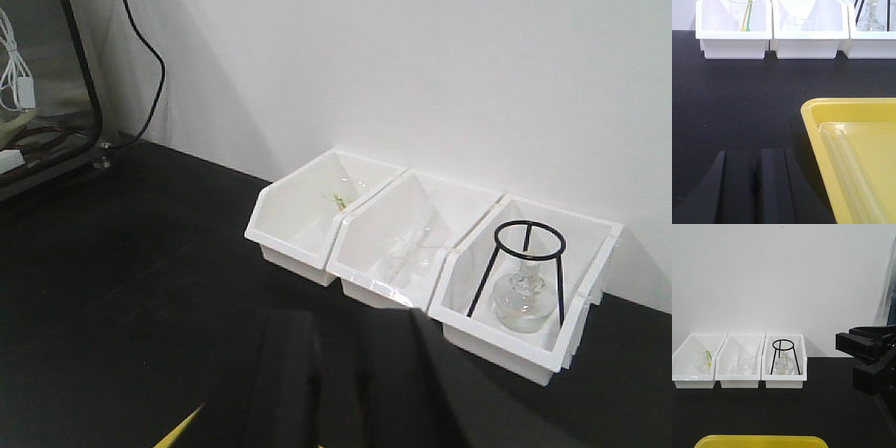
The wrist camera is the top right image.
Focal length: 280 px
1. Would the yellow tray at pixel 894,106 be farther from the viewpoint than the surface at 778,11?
No
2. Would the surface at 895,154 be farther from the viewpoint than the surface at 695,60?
No
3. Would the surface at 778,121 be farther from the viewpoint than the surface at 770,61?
No
